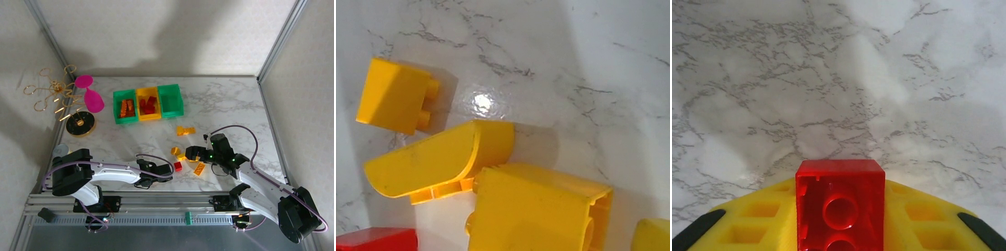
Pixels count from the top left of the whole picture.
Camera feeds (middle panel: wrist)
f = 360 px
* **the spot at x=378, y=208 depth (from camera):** 8 inches
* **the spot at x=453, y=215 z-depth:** 7 inches
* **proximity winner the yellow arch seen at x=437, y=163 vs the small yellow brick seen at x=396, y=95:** the yellow arch
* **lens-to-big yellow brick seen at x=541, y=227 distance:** 5 inches
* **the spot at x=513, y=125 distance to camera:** 6 inches
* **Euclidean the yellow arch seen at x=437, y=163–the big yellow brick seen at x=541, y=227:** 2 inches
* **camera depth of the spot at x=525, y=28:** 6 inches
